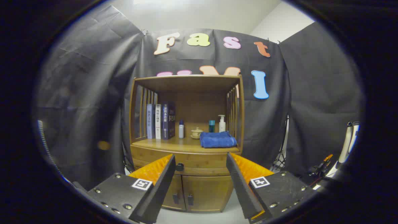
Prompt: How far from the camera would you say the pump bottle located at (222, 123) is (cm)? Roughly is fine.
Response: 73

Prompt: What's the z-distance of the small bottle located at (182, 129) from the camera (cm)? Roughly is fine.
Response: 74

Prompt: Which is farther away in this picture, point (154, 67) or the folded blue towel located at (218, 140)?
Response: point (154, 67)

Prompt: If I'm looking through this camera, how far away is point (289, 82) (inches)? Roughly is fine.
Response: 34

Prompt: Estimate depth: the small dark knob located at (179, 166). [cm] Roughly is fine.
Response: 42

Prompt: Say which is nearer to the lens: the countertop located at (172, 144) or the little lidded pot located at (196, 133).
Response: countertop

